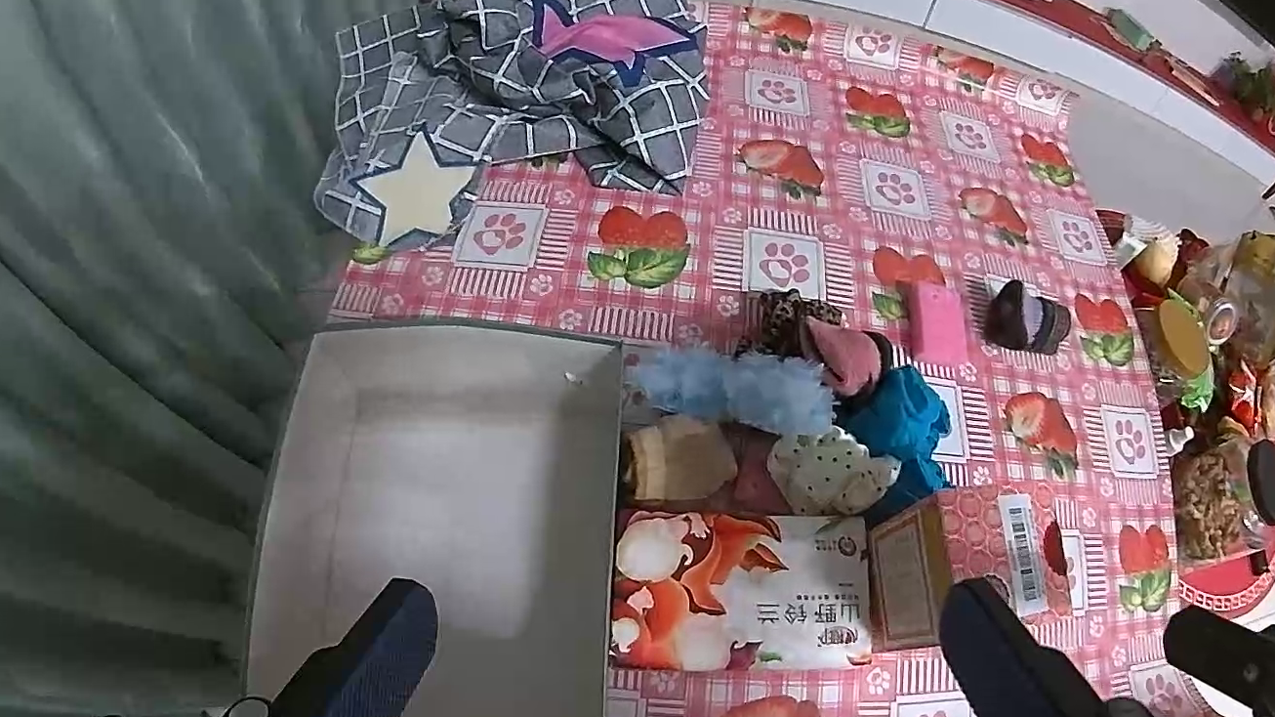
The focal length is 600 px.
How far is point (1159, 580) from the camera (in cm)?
42.4
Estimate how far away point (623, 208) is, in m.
0.508
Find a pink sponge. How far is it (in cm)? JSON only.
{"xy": [936, 314], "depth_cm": 47.9}
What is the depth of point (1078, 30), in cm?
144.9
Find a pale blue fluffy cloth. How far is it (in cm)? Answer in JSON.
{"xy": [768, 393], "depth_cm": 36.9}
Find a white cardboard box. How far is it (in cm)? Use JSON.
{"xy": [443, 454], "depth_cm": 39.9}
